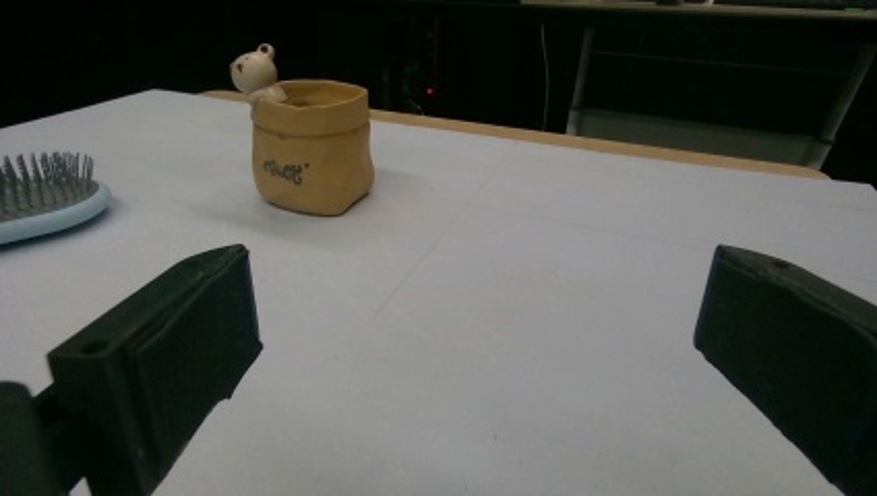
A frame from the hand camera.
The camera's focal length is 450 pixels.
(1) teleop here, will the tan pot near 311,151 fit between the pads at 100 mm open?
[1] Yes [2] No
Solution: 1
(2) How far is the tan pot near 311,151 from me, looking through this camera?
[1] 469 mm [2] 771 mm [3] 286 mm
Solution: 3
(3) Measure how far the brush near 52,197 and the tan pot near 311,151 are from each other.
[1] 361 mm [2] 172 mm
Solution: 2
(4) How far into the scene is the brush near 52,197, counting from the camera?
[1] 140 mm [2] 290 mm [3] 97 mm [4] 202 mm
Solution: 2
